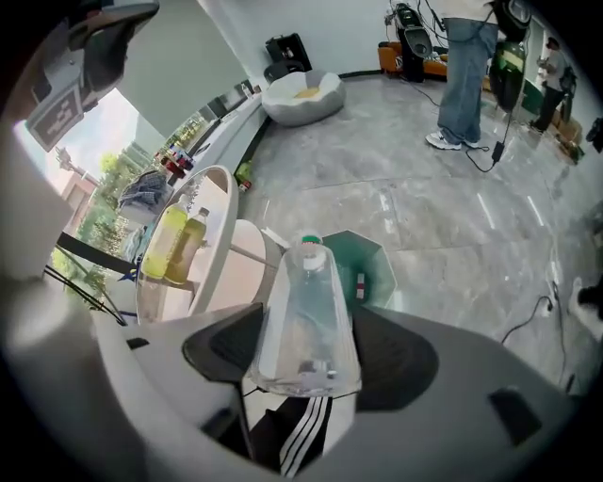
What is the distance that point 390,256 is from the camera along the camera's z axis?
1.718 feet

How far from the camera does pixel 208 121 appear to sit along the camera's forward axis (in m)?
1.102

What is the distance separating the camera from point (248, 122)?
1147 millimetres

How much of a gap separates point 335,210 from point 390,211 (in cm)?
26.3

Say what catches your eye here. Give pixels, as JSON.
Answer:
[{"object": "green trash bin", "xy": [374, 269]}, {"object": "clear bottle", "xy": [306, 301]}]

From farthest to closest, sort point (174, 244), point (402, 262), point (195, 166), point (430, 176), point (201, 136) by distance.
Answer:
point (201, 136) → point (195, 166) → point (430, 176) → point (402, 262) → point (174, 244)

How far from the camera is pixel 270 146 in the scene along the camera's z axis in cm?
122.4

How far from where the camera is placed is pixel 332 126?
3.460ft

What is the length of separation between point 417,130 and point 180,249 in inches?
59.38

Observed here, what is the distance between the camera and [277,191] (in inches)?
35.44

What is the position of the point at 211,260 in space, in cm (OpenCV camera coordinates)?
(-15.8, 3.8, 21.0)

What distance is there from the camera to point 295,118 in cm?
112.8

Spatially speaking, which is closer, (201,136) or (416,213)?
(416,213)

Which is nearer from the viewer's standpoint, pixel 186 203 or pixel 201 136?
pixel 186 203

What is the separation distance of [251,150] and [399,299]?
1.632 metres

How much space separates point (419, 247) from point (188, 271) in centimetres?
80.3

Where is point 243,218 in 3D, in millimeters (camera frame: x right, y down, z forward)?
(-421, -125, 909)

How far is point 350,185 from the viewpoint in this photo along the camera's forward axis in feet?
2.397
